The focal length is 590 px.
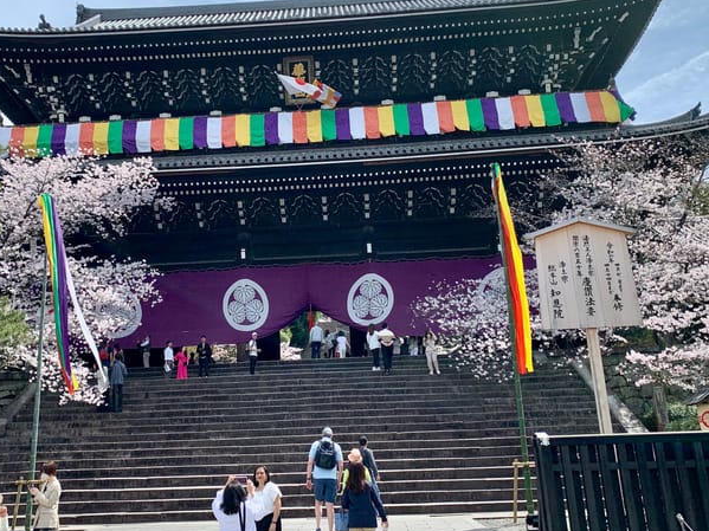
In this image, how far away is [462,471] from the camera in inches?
471

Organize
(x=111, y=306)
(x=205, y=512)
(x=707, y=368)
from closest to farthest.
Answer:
(x=205, y=512) < (x=707, y=368) < (x=111, y=306)

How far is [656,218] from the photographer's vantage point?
1499 centimetres

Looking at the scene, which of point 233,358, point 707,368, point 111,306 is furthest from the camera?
point 233,358

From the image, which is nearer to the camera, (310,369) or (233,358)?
(310,369)

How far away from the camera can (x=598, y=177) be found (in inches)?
627

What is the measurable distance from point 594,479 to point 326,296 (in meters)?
12.0

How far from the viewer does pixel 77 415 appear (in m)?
14.4

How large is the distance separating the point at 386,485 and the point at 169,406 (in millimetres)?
6028

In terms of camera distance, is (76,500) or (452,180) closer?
(76,500)

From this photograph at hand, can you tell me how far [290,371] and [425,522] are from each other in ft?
22.8

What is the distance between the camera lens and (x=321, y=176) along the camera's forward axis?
16.5 metres

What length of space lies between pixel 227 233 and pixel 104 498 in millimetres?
8599

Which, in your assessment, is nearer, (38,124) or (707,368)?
(707,368)

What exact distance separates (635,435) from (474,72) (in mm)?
15750

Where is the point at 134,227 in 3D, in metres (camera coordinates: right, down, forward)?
(-6.69, -1.15, 17.43)

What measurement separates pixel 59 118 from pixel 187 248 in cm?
658

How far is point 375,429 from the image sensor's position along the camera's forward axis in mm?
13393

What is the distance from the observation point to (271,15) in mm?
22336

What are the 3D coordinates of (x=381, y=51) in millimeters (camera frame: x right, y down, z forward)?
(874, -6972, 18938)

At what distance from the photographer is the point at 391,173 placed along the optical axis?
16520 mm

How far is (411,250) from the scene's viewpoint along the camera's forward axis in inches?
721

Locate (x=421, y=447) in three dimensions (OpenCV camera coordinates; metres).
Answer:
(1.37, 3.77, 12.77)
